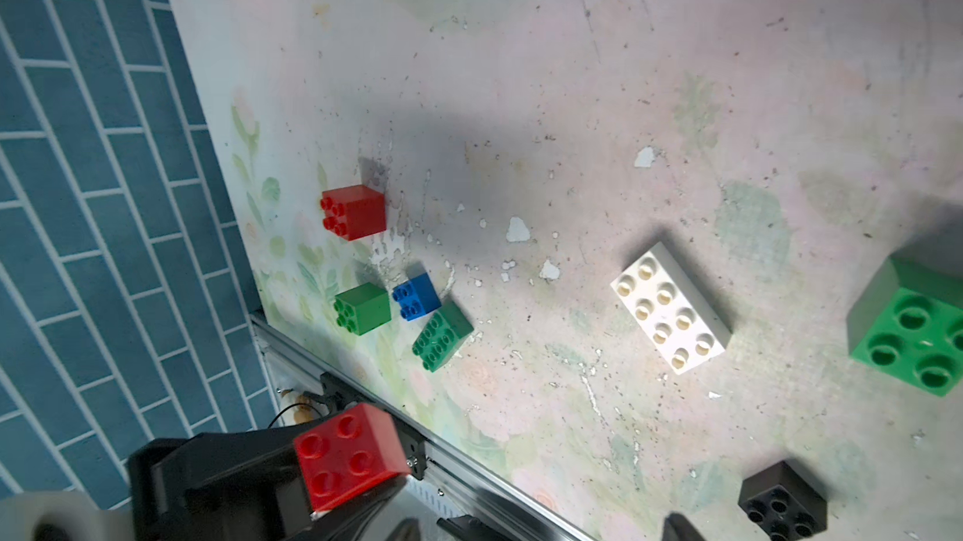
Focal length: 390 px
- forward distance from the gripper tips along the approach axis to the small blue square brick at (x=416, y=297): 10 in
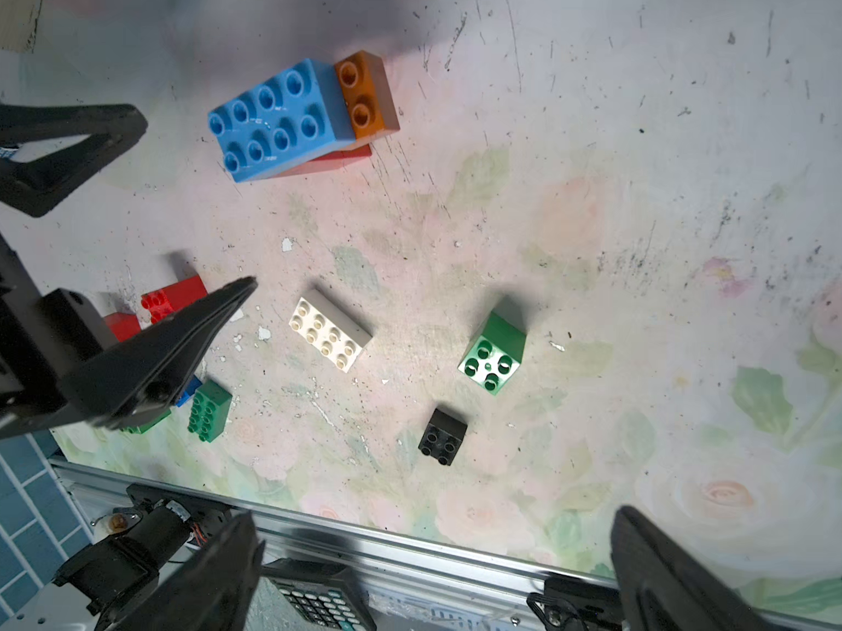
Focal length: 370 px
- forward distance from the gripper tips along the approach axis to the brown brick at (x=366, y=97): 5 in
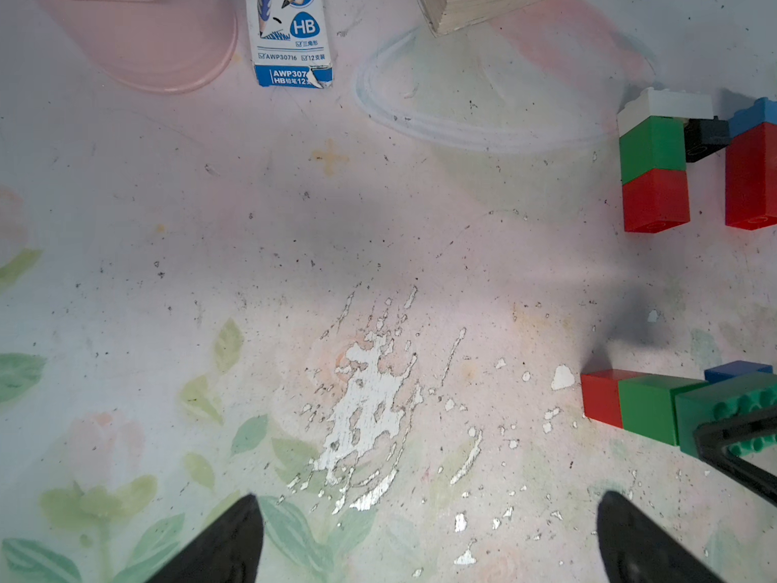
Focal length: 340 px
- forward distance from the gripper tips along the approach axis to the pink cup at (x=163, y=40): 6 in
